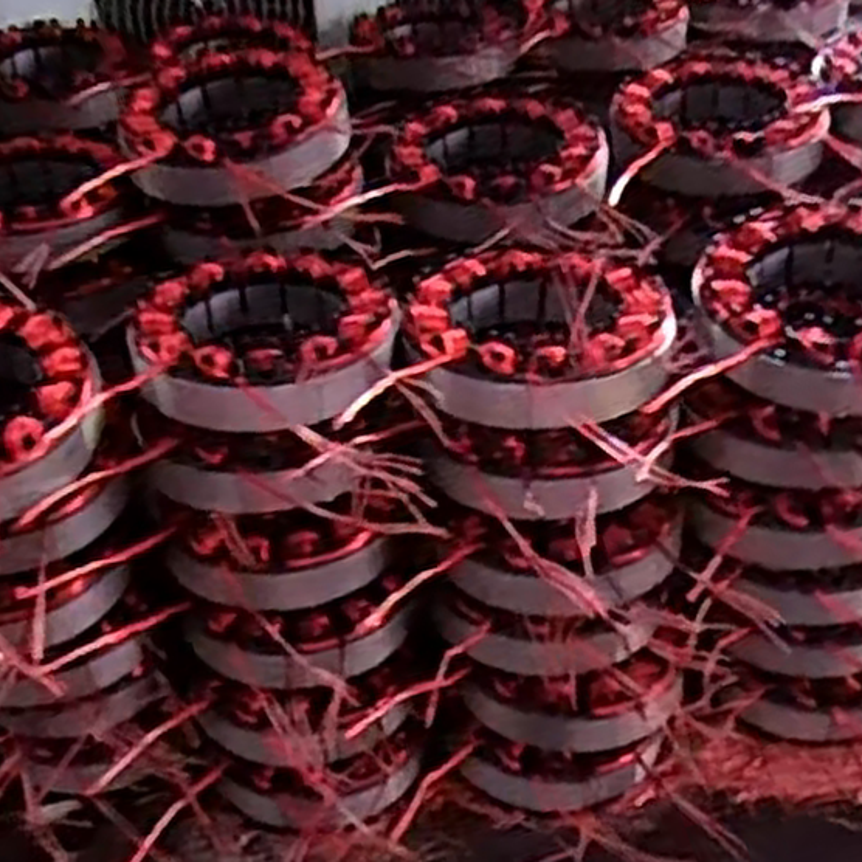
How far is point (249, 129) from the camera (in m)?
0.446
